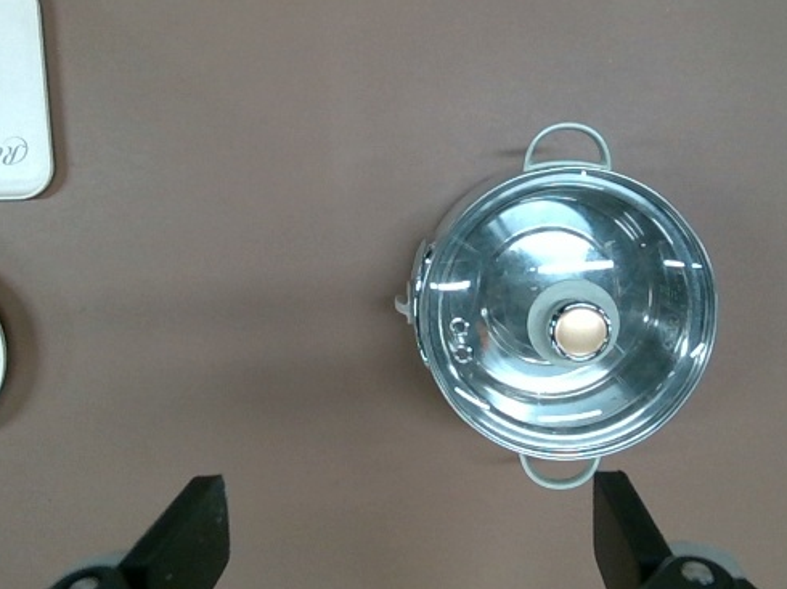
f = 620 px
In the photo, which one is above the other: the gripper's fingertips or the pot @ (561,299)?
the pot @ (561,299)

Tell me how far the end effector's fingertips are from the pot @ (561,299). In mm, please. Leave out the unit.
320

